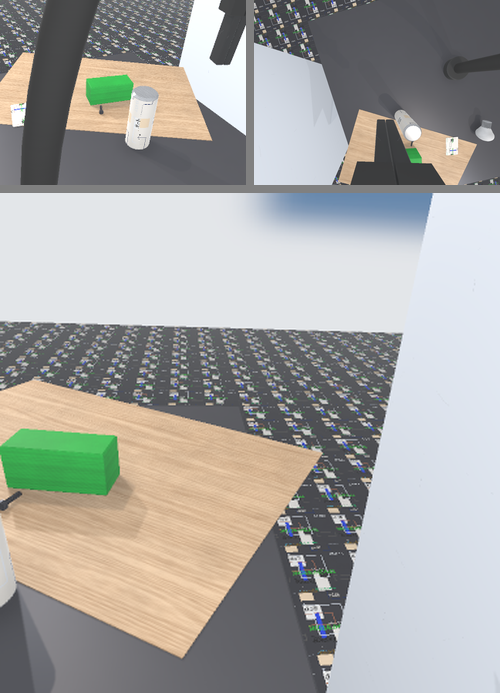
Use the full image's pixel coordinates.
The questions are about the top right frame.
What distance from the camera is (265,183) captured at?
31.3 cm

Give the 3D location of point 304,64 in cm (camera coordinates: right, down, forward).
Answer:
(-52.5, -20.1, 63.3)

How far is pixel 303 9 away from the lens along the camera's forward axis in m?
1.102

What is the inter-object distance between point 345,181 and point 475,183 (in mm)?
2217

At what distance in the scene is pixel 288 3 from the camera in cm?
109.4

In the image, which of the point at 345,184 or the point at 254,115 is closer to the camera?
the point at 254,115

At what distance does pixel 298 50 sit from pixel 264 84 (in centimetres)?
108.2

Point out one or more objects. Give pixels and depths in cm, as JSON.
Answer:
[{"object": "card", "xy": [451, 146], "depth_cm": 39.6}, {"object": "bulb", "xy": [485, 131], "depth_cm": 35.0}, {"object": "can", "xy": [408, 126], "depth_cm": 24.7}]

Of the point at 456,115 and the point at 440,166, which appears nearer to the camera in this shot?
the point at 456,115

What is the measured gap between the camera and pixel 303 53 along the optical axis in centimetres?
116.6

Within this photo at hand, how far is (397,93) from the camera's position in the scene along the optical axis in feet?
1.214

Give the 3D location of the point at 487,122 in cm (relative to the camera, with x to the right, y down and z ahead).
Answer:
(44.0, 11.9, 34.9)

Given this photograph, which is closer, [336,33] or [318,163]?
[336,33]

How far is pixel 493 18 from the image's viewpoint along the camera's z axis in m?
0.335

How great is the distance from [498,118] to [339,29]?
76.4 centimetres

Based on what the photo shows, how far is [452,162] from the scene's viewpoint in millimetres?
407

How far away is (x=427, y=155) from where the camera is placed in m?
0.403

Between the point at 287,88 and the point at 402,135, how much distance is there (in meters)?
0.638
